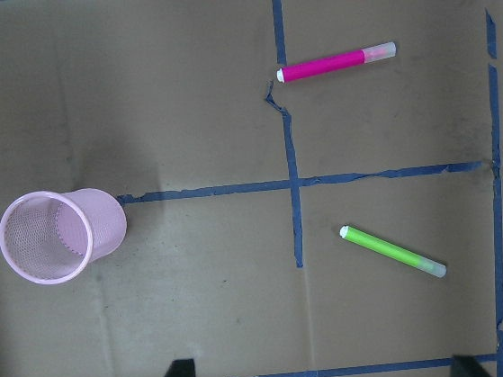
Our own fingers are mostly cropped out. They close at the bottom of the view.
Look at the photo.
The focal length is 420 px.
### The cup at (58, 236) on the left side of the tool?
yes

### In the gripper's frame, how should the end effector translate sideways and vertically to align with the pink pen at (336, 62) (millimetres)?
Shift 38 millimetres to the right and 200 millimetres up.

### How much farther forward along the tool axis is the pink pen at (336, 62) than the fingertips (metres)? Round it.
0.32 metres forward.

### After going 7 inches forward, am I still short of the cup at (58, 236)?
yes

